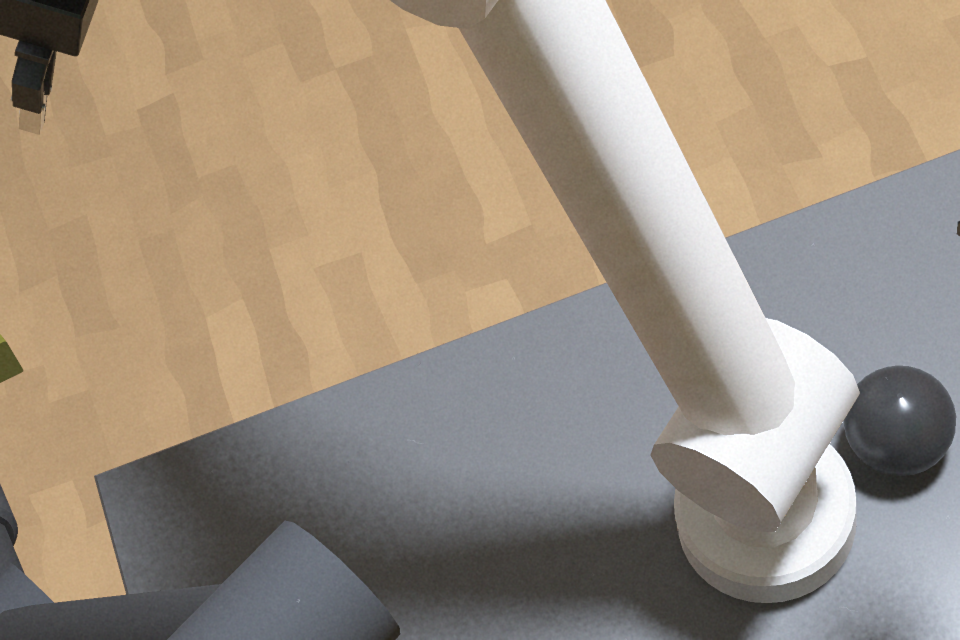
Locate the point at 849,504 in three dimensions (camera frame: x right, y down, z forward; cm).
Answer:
(21.9, 10.9, 132.8)

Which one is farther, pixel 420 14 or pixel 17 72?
pixel 17 72

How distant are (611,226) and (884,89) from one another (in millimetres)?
1557

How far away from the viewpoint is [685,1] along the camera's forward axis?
8.731 feet

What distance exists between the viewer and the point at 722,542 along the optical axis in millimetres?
1328

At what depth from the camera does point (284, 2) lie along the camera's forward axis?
9.045ft

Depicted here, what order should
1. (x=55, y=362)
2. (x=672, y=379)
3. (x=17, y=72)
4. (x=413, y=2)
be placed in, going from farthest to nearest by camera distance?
1. (x=55, y=362)
2. (x=17, y=72)
3. (x=672, y=379)
4. (x=413, y=2)

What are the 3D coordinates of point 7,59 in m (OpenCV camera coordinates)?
(-0.587, -0.324, 2.783)

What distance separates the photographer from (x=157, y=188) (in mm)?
2653

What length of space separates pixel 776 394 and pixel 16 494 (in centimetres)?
146.2

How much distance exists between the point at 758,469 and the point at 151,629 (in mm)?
430

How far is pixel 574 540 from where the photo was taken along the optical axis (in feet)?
4.54

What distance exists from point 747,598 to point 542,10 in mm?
498

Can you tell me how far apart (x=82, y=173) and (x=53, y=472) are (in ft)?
1.29

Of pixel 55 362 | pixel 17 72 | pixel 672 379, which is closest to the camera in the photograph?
pixel 672 379

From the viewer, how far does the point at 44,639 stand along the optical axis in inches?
37.88

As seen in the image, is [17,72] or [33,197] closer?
[17,72]

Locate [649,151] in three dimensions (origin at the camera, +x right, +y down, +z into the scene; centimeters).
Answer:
(7.9, -7.9, 104.5)

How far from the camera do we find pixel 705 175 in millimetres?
2541

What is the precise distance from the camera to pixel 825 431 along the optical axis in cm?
122.8

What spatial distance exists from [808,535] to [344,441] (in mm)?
309

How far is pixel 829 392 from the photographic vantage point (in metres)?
1.23
